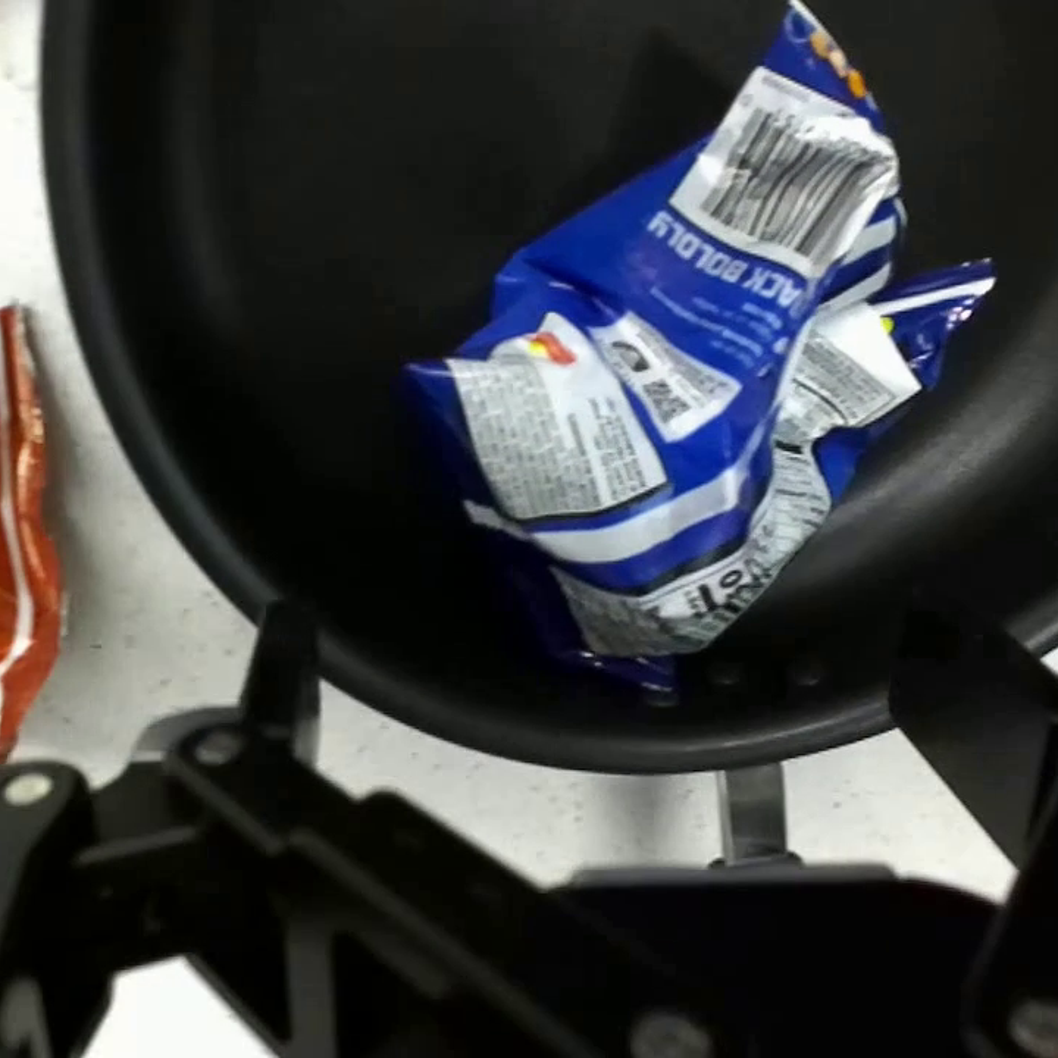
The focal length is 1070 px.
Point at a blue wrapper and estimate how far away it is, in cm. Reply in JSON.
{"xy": [698, 354], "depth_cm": 23.5}
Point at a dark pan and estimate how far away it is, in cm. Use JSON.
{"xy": [319, 152], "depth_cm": 23.7}
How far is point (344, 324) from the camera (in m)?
0.25
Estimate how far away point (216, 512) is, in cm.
21.8
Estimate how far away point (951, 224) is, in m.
0.27
